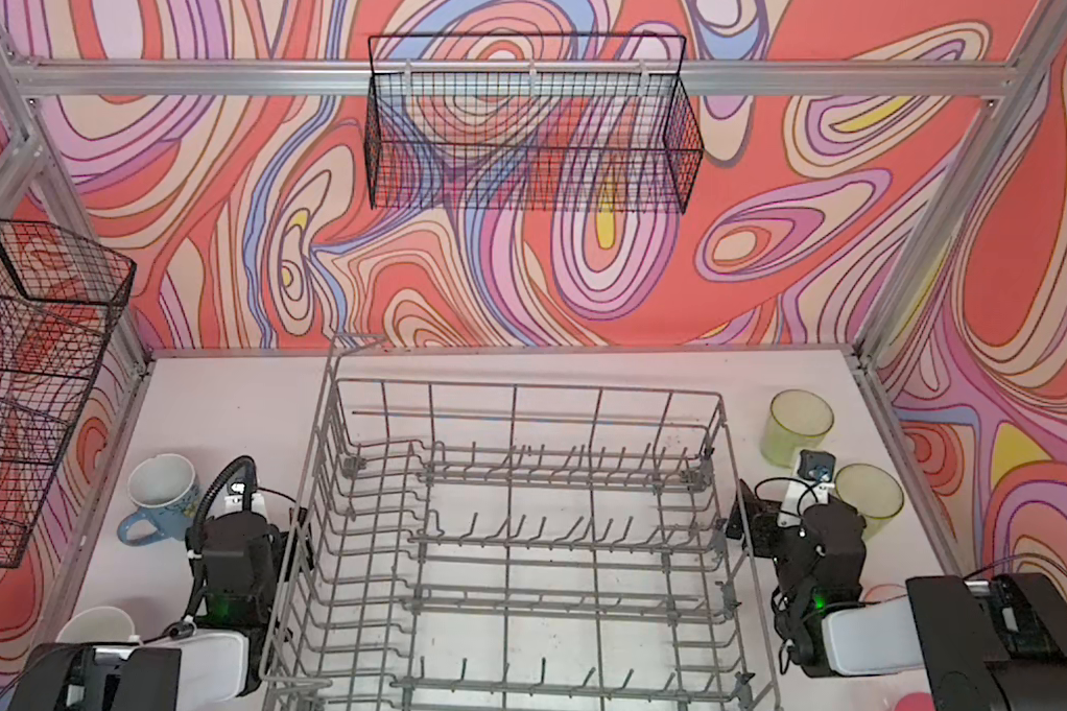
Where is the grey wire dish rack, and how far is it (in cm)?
(473, 581), 95.5 cm
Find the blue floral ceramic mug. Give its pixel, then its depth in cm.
(162, 488), 96.9 cm
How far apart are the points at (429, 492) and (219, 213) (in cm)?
49.8
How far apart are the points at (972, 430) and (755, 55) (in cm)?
57.1
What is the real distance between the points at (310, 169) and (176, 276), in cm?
28.3
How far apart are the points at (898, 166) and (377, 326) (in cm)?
79.0
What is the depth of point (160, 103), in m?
0.964
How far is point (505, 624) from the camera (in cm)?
90.1
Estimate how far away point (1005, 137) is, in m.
0.972
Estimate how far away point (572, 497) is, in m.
1.032
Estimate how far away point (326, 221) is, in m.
1.110
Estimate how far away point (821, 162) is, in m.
1.053
